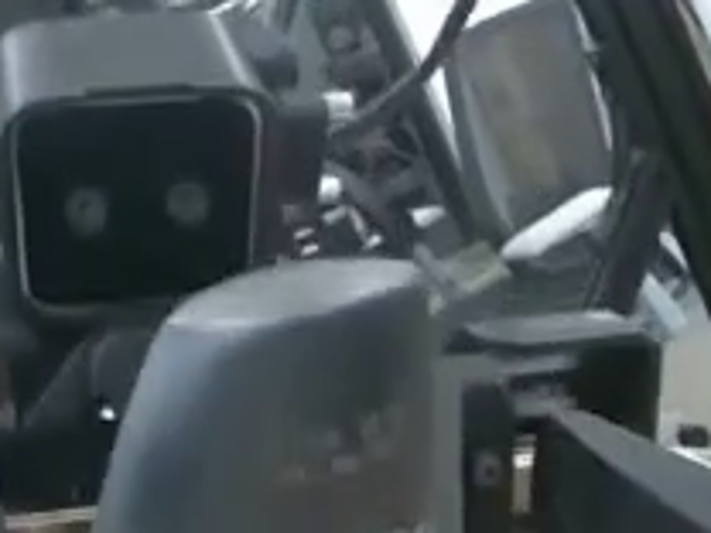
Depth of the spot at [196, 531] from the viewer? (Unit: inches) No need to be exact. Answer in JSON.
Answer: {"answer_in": 4}
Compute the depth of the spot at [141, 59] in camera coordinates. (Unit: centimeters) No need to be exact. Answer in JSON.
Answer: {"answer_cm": 19}
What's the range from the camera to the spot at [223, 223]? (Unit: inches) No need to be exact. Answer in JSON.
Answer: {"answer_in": 8}
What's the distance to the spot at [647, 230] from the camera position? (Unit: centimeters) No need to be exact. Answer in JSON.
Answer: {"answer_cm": 62}
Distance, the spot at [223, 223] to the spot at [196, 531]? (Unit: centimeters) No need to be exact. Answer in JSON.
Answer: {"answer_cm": 11}
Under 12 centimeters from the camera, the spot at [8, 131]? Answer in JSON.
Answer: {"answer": false}
